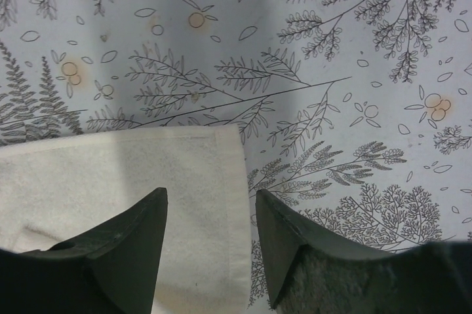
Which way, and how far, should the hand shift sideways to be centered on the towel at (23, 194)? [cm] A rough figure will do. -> Left 12 centimeters.
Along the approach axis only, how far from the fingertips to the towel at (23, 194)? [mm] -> 17 millimeters.
